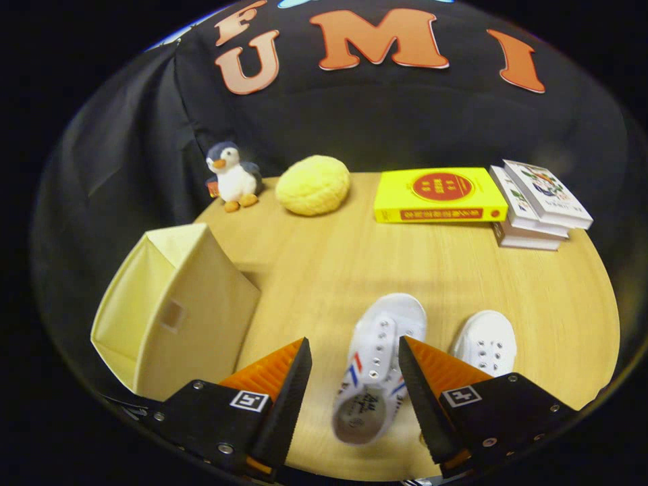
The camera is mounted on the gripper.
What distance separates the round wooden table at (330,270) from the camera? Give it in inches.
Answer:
Close to 14.8 inches.
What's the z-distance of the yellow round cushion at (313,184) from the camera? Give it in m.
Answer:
Looks like 0.435 metres.
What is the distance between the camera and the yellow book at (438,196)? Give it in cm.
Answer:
The depth is 38.0 centimetres.
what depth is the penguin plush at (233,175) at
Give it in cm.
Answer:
56.0 centimetres.
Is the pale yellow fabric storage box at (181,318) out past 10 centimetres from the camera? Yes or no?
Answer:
yes
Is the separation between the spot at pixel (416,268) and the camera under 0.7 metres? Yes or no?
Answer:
yes
